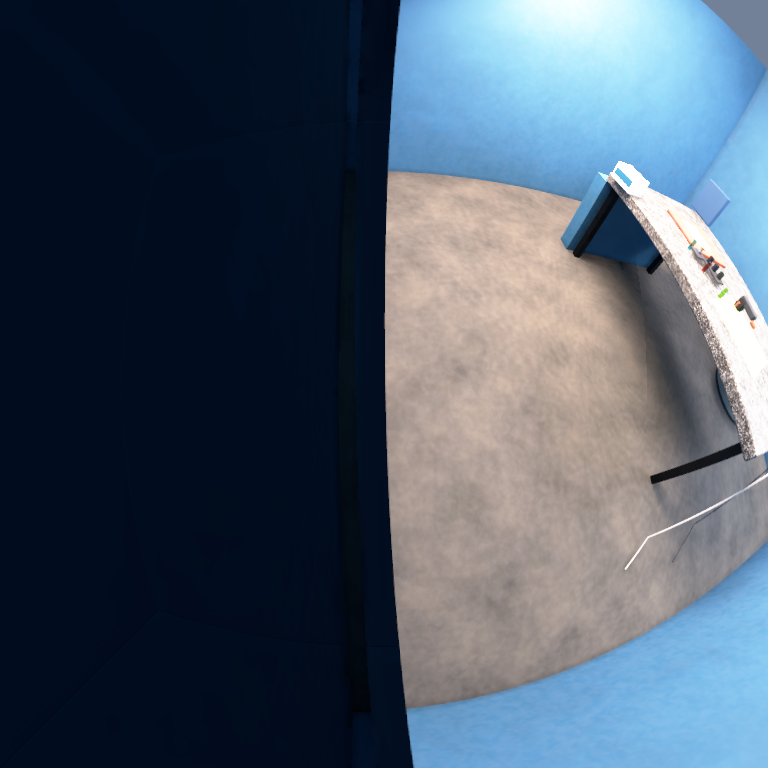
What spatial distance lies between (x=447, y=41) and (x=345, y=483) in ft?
9.366

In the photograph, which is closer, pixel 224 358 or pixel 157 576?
pixel 157 576

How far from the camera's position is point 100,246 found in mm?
69

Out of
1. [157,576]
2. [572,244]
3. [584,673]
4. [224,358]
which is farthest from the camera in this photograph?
[572,244]

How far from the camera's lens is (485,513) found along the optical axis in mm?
1401

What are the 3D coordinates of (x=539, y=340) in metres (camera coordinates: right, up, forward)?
(0.922, 0.258, 1.827)

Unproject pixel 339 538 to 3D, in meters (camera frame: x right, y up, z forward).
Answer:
(-0.171, -0.593, 1.184)

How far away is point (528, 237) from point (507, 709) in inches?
114.53

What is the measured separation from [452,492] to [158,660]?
57.87 inches

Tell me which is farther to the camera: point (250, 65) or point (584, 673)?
point (584, 673)

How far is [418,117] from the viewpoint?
2010mm

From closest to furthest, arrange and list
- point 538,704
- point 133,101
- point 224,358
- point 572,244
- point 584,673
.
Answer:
point 133,101 < point 224,358 < point 538,704 < point 584,673 < point 572,244

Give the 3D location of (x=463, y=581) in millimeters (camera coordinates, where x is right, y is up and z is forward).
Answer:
(349, -867, 1264)

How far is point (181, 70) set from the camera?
79 millimetres

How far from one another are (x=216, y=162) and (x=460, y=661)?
1.711m

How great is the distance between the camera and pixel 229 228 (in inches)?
6.93

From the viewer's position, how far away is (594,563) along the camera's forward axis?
51.14 inches

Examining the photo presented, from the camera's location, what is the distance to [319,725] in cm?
30.5

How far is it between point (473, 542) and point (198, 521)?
1.452m

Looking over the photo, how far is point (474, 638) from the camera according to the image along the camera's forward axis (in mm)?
1147

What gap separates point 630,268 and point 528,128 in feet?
4.903

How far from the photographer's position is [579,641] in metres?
1.119

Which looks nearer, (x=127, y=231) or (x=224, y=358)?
(x=127, y=231)
